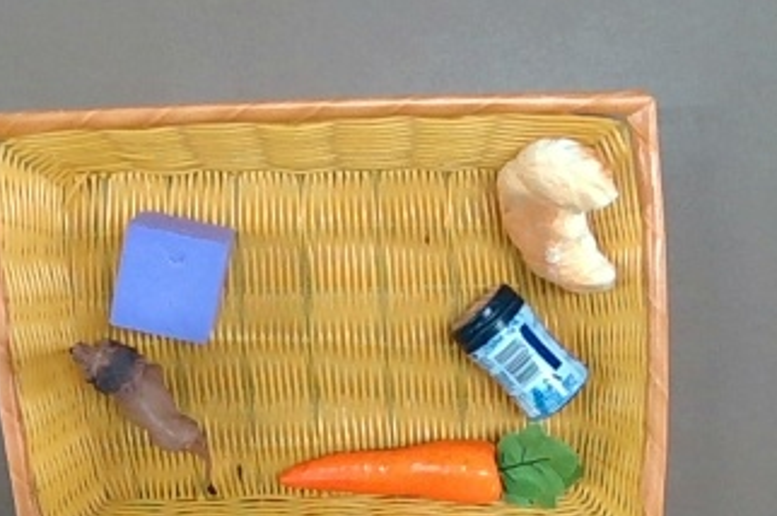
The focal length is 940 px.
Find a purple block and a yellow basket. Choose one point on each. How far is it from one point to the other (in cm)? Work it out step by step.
Purple block: pixel (170, 288), depth ≈ 54.2 cm
Yellow basket: pixel (363, 213), depth ≈ 59.2 cm
Gap in the image plane ≈ 12.5 cm
Depth gap = 59.2 - 54.2 = 5.0 cm
Total distance = √(gap in the image plane² + depth gap²) = √(12.5² + 5.0²) = 13.5 cm
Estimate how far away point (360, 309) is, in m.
0.604
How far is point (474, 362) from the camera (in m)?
0.607
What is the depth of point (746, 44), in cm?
56.8
